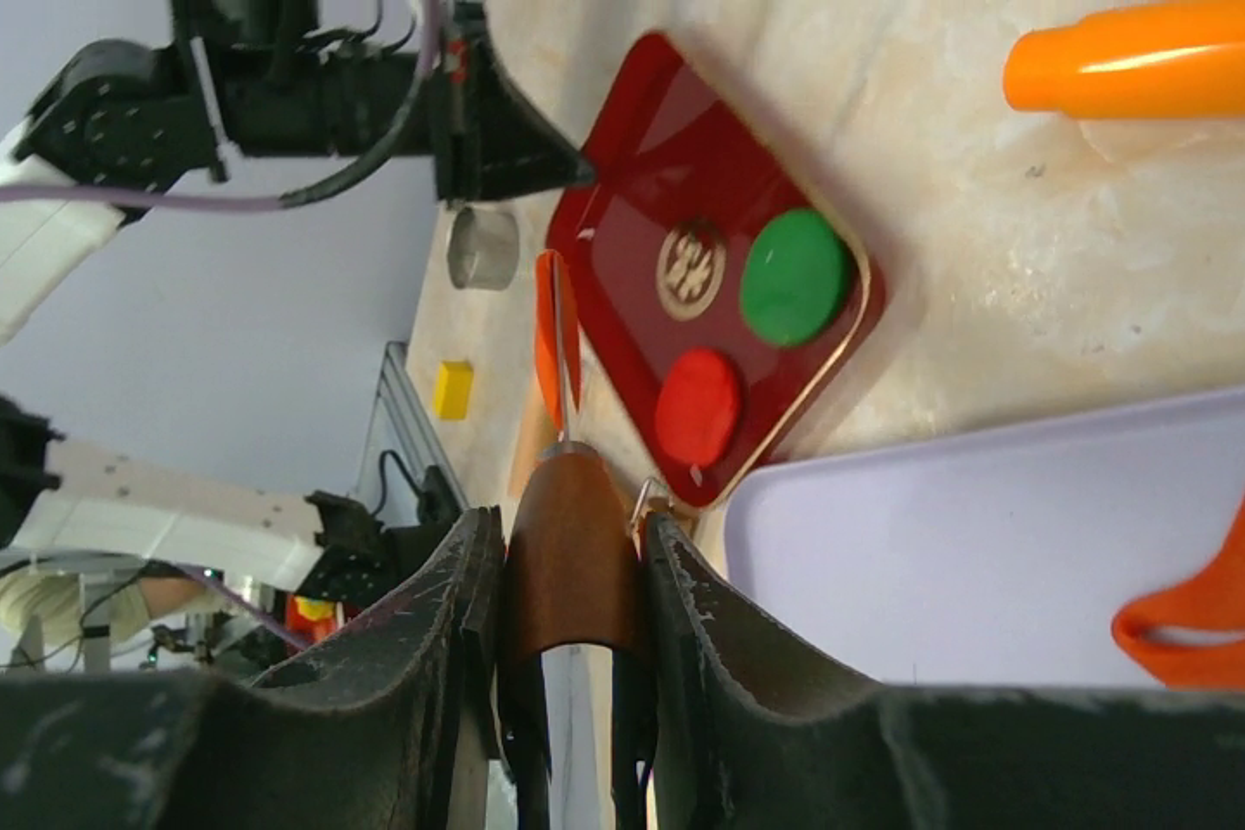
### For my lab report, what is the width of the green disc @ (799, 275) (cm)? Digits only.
6.1

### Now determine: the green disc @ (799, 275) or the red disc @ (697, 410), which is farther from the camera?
red disc

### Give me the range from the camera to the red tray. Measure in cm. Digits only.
41.3

